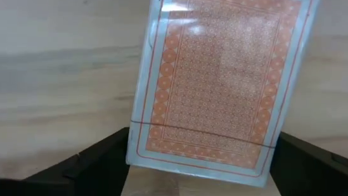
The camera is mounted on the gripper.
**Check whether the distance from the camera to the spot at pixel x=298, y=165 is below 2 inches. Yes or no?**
No

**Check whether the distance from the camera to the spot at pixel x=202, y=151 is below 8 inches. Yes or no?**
Yes

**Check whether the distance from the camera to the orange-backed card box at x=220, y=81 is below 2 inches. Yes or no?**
No

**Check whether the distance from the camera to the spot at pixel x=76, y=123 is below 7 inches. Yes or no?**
Yes

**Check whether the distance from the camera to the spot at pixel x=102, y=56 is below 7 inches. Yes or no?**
Yes

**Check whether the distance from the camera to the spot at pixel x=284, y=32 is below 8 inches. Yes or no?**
Yes

